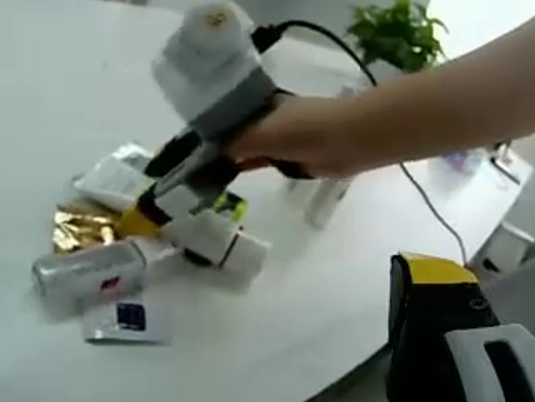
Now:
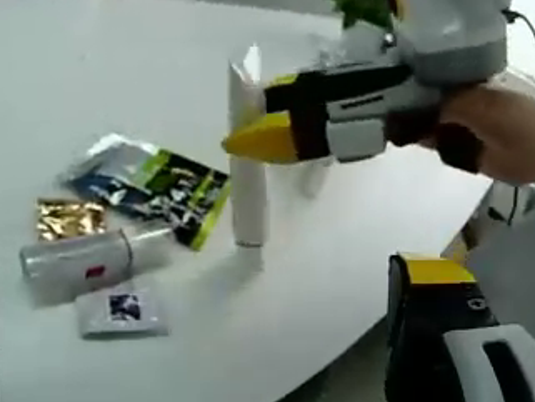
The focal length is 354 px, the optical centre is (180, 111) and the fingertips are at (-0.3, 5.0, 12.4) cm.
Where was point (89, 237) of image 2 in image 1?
[103, 249]
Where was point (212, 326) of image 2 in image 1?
[215, 340]
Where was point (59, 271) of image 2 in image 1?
[73, 282]
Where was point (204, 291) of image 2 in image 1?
[210, 307]
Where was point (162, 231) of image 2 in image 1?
[174, 247]
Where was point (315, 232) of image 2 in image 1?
[321, 263]
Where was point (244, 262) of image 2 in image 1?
[250, 285]
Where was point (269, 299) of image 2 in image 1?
[272, 320]
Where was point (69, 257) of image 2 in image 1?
[83, 269]
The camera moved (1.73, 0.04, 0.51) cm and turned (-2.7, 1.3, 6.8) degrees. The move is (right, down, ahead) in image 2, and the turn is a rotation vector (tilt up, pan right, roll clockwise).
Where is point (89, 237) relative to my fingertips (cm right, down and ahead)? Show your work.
In image 1: (103, 249)
Lens distortion: too large to triangulate
Depth ≈ 24.7 cm
Right of the camera ≈ -6.9 cm
Down from the camera ≈ 9.5 cm
From the fingertips = (right, down, depth) - fingertips = (-6.9, 9.5, 24.7) - (-0.3, 5.0, 12.4) = (-6.6, 4.5, 12.3) cm
Would the fingertips close on that exact spot? no
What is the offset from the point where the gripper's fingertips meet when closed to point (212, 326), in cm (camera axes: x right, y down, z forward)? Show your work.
In image 1: (215, 340)
Lens distortion: too large to triangulate
Depth ≈ 22.7 cm
Right of the camera ≈ 2.4 cm
Down from the camera ≈ 15.9 cm
From the fingertips = (right, down, depth) - fingertips = (2.4, 15.9, 22.7) - (-0.3, 5.0, 12.4) = (2.7, 10.9, 10.3) cm
Would the fingertips close on that exact spot? no
